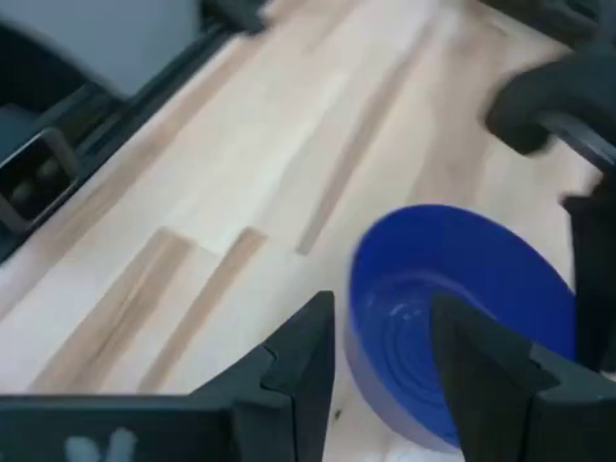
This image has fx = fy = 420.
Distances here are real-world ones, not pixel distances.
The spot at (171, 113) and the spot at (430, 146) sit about 7.5 in from each other.
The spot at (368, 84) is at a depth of 13.4 in.
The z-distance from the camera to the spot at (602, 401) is 1.7 in.
